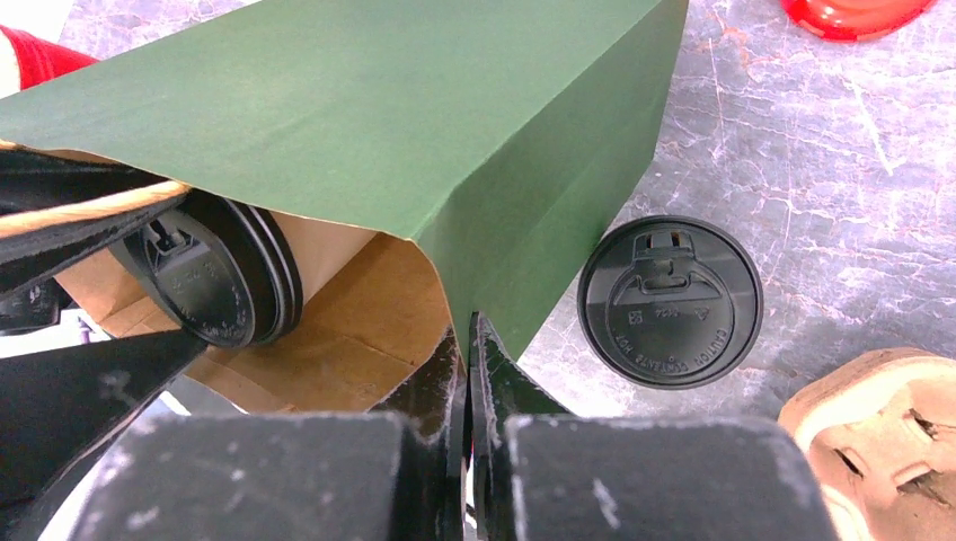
Query: Grasp planning: width of the black lid located at (669, 290)?
Result: 3.4 inches.
Query: Which is more close to camera, the green paper bag or the black lid located at (669, 290)?
Result: The green paper bag.
